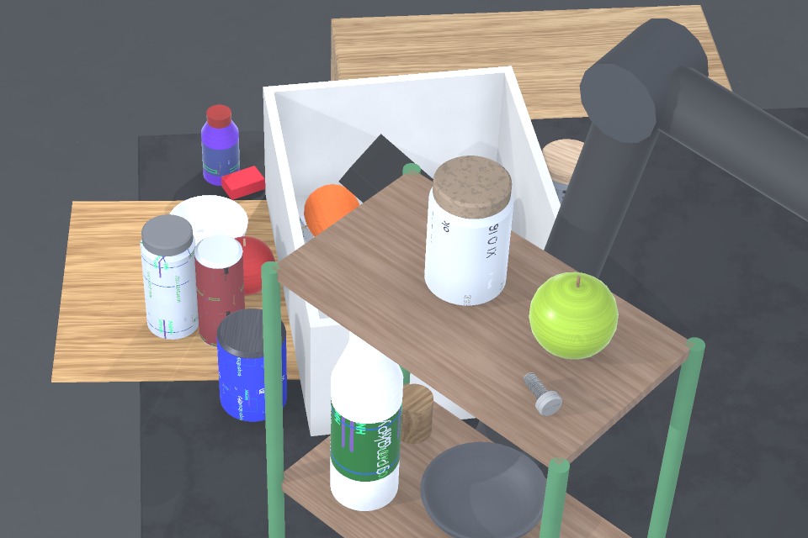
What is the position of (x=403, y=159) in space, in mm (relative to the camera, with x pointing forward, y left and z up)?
(2172, 0, 127)

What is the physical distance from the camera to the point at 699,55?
1.453m

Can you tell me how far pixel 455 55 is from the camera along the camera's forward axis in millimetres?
3735

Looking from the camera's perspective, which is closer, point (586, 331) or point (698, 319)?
point (586, 331)

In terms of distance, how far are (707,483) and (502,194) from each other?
2.416 feet

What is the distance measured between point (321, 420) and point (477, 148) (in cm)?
46.4

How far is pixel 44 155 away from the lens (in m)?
3.786

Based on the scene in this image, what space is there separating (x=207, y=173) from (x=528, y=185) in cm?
41.8

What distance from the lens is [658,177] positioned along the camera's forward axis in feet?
7.778

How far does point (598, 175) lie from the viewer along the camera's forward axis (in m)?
1.513

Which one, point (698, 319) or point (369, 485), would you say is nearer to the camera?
point (369, 485)

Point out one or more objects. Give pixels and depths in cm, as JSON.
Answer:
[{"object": "cylinder", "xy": [417, 414], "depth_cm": 165.8}, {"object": "block", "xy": [243, 182], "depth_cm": 230.9}]

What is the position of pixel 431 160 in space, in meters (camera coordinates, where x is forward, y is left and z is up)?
(2.318, -0.034, 0.134)

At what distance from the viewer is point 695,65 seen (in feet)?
4.752

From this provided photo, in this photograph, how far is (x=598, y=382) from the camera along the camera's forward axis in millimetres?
1396

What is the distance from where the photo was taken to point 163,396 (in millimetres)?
2077

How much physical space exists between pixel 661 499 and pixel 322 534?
0.504 metres

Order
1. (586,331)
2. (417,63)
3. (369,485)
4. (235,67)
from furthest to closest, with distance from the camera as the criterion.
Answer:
(235,67), (417,63), (369,485), (586,331)
